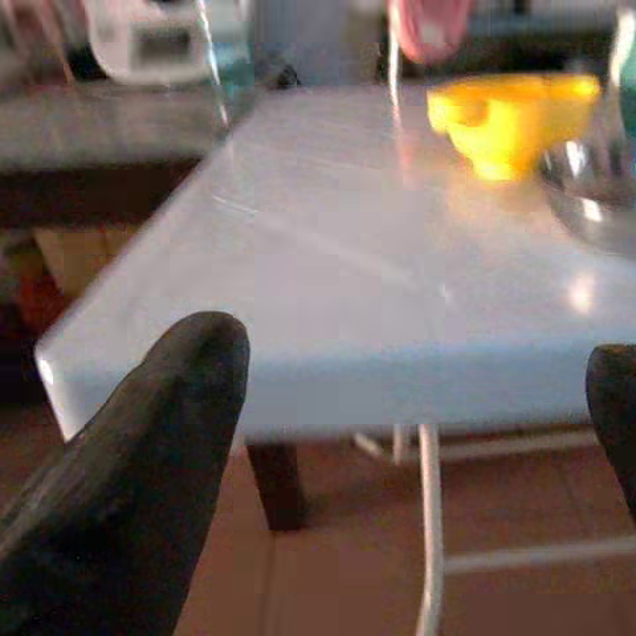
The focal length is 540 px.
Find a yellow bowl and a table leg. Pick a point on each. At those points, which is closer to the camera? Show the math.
Yellow bowl: pixel (501, 119), depth ~ 36.3 cm
Table leg: pixel (273, 460), depth ~ 88.0 cm
Comparison: 36.3 < 88.0
Closer: yellow bowl
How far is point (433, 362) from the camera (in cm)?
21.3
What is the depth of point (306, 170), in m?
0.453
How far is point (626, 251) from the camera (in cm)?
27.1
